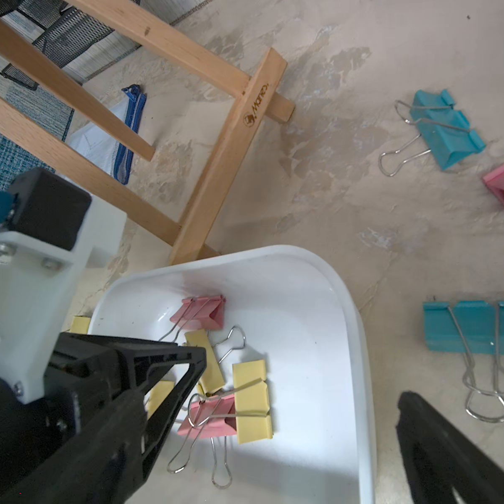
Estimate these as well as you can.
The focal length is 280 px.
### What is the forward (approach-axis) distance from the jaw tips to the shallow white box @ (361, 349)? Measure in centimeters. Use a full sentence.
Along the tool axis, the shallow white box @ (361, 349) sits beyond the tool tip by 4.1 centimeters.

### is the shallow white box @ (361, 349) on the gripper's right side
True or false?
true

